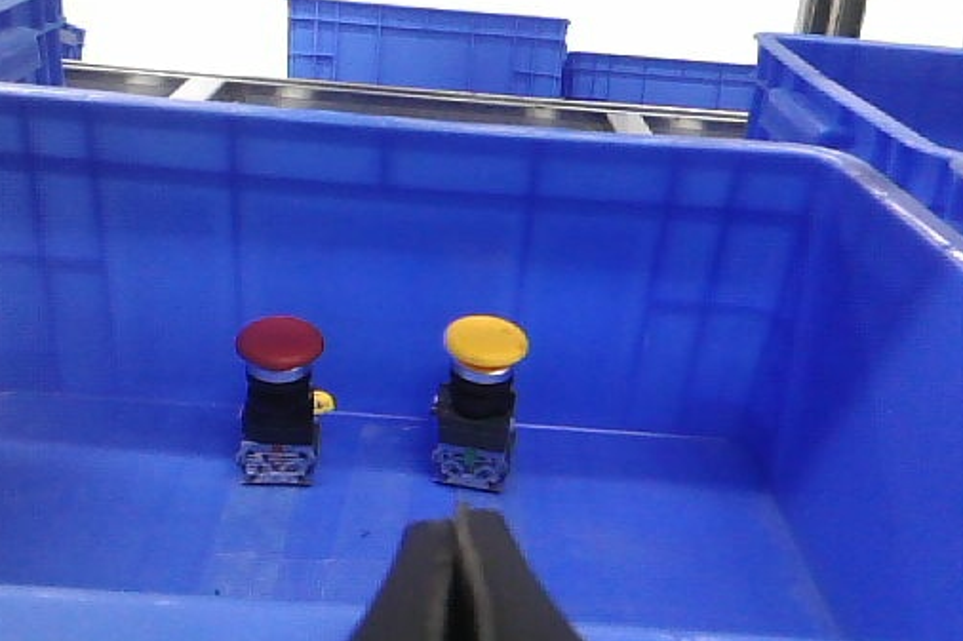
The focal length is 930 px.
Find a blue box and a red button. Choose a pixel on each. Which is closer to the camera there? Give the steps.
Blue box: at (343, 42), depth ≈ 105.1 cm
Red button: at (276, 343), depth ≈ 39.1 cm
Compare the depths: 39.1 < 105.1
Closer to the camera: red button
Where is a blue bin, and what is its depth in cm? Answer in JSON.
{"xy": [779, 489], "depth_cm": 42.3}
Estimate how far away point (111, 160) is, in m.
0.409
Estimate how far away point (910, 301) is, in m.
0.331
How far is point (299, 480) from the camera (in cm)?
41.4
